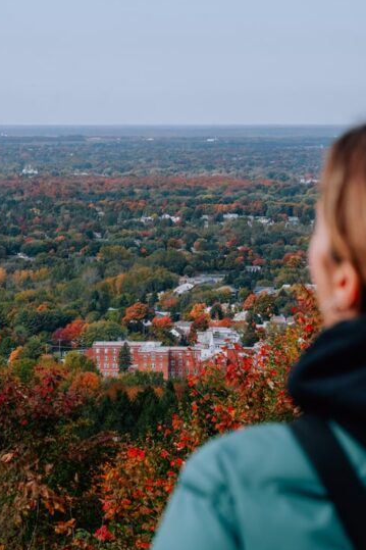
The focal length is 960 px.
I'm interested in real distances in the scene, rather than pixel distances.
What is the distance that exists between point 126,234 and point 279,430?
72.1 meters

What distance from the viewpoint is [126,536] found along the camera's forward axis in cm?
767

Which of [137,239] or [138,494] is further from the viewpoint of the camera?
[137,239]

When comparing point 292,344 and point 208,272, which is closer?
point 292,344

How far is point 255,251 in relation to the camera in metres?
57.3

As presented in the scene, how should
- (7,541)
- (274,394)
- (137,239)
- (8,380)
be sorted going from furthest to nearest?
1. (137,239)
2. (8,380)
3. (274,394)
4. (7,541)

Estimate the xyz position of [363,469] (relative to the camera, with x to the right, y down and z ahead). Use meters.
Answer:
(0.17, 0.18, 0.91)

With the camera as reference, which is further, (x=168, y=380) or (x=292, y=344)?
(x=168, y=380)

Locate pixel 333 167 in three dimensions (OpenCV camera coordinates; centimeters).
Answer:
(16, -11, 101)

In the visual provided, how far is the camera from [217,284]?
178ft

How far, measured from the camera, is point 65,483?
1272 cm

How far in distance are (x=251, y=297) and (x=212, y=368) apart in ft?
101

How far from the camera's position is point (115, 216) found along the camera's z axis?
3128 inches

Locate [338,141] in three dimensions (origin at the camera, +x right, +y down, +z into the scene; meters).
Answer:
(0.17, -0.15, 1.04)

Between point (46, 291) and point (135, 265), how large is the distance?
822cm

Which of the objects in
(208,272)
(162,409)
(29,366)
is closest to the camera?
(162,409)

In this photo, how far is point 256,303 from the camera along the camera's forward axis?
109ft

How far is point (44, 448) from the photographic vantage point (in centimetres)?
977

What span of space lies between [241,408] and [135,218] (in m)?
72.1

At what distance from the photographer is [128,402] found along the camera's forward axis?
2360 cm

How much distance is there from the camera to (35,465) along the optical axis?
8152mm

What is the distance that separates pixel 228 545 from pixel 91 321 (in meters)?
48.6

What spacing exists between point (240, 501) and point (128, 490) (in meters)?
7.42
